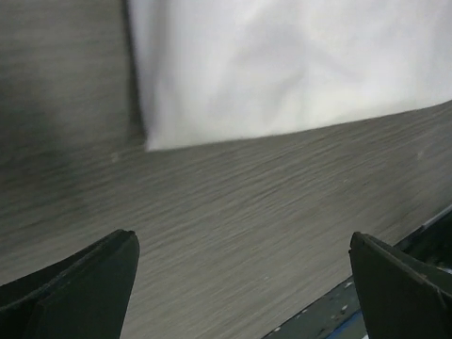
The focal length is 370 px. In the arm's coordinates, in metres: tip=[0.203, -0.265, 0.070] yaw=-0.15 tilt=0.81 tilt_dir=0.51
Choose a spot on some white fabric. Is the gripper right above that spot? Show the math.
White fabric: pixel (249, 49)
Going straight down, the gripper lands at: (177, 196)
Offset right in the image: about 0.030 m
Offset up in the image: about 0.069 m
Image right, in the arm's axes = (cos(yaw), sin(yaw)) = (cos(-0.15), sin(-0.15)) = (0.989, -0.149)
Image up, in the arm's axes = (-sin(yaw), cos(yaw)) = (0.149, 0.989)
Move = offset right * image right + offset up * image up = 0.030 * (0.989, -0.149) + 0.069 * (0.149, 0.989) = (0.040, 0.064) m
Goal = tip + move = (0.203, -0.265) + (0.040, 0.064) = (0.243, -0.201) m
Length of the move = sqrt(0.040^2 + 0.064^2) = 0.075 m
Lined up (within 0.02 m)? 0.075 >= 0.02, so no
